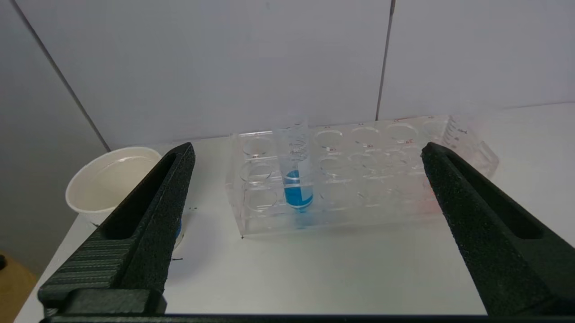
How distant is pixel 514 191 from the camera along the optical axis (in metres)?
0.33

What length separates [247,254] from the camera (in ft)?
1.00

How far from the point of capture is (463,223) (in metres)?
0.09

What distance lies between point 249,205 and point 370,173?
142mm

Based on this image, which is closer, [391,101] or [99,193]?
[99,193]

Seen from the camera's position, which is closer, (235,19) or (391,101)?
(235,19)

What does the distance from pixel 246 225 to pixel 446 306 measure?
20.4 centimetres

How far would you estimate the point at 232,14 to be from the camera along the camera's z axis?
327 mm

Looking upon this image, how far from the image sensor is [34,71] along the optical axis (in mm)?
366

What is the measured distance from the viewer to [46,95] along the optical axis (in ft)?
1.28

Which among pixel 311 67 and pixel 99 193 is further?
pixel 311 67

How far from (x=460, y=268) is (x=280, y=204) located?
0.18m

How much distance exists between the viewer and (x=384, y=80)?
39.3cm

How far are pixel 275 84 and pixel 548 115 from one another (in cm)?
41.5

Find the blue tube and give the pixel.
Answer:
(293, 179)

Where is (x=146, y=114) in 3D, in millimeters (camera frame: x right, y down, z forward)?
(-196, -64, 411)

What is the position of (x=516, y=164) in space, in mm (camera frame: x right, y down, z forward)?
(294, 7, 363)

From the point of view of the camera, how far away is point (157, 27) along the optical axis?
334mm
